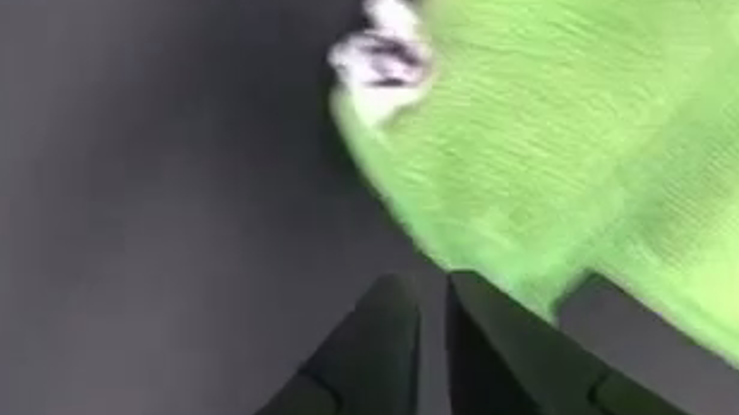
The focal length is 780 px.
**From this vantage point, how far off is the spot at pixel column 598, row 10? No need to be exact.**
Around 0.14m.

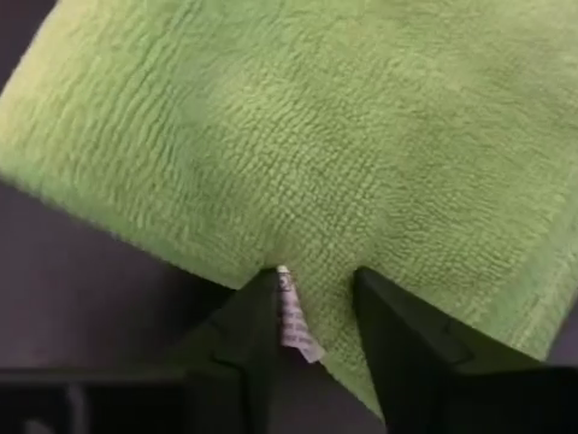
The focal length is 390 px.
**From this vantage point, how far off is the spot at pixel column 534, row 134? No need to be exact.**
Around 0.12m.

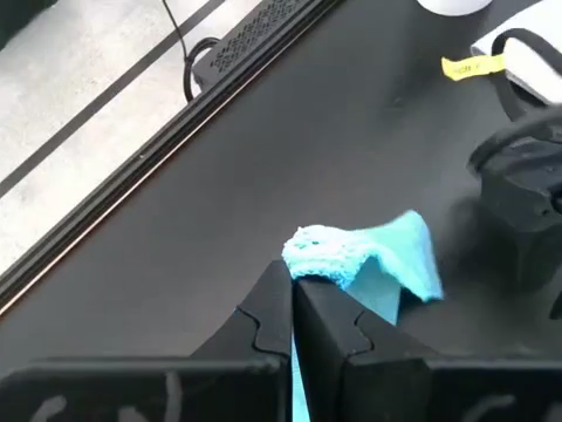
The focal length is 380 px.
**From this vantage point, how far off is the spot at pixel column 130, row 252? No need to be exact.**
Around 0.40m.

